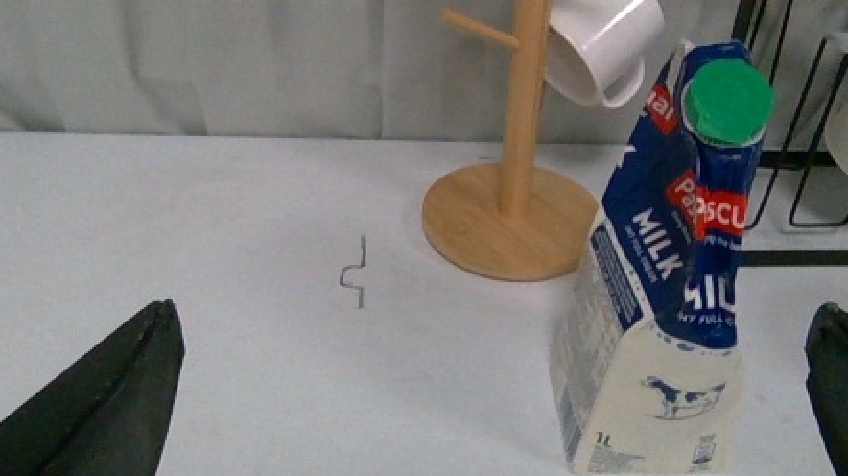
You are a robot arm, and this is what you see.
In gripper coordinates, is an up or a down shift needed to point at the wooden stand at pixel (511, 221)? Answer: down
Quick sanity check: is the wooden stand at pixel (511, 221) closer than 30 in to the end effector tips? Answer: yes
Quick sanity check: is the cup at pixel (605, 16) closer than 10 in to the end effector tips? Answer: no
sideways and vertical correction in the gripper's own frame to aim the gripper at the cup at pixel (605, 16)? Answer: right by 4.3 in, then down by 3.7 in
